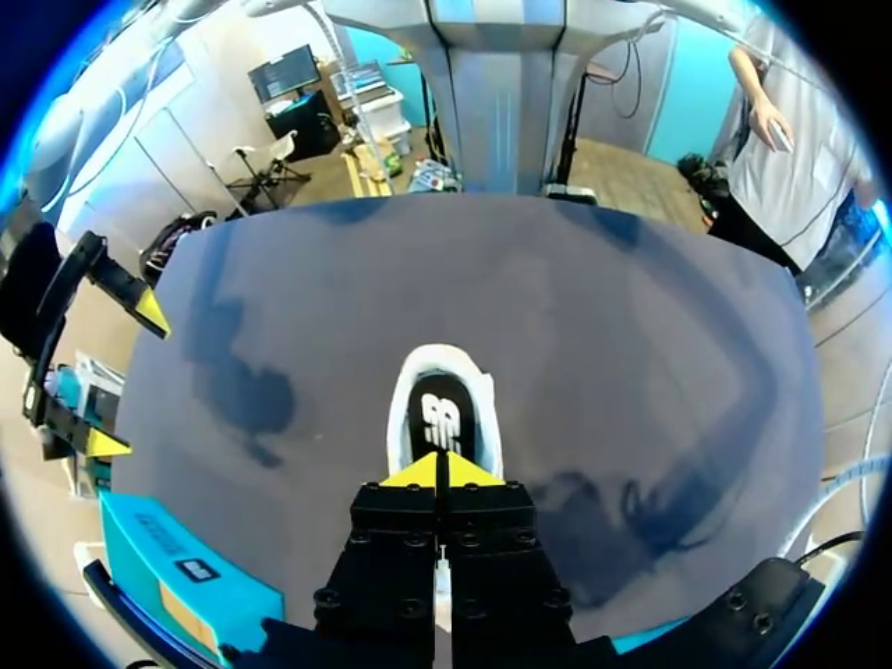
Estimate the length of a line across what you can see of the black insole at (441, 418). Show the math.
True size ≈ 5.7 cm
Edges: (409, 418), (475, 418)
Size in pixels = 475 - 409 = 66 px
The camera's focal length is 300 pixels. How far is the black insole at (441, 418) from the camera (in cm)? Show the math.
Depth = focal length · true size / size in pixels = 300 · 5.7 / 66 = 25.9 cm
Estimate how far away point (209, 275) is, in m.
0.47
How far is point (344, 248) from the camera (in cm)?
42.8
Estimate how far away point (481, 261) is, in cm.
38.7
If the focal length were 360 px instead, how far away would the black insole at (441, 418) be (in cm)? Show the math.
Depth = focal length · true size / size in pixels = 360 · 5.7 / 66 = 31.1 cm
